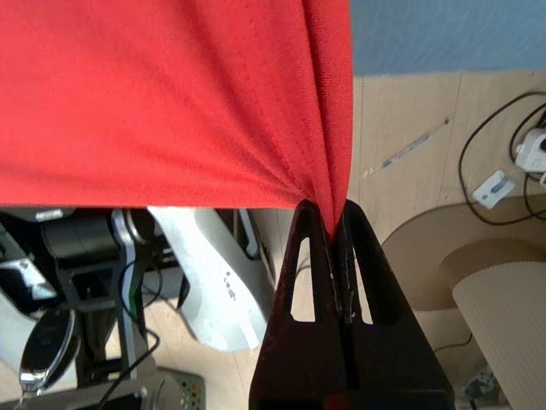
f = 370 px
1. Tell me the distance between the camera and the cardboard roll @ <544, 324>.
About 73.3 cm
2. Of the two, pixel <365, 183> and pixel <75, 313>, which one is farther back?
Pixel <365, 183>
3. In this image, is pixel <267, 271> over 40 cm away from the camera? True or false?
True
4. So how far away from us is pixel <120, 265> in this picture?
About 66.3 cm
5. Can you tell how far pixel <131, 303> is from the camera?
About 66.7 cm
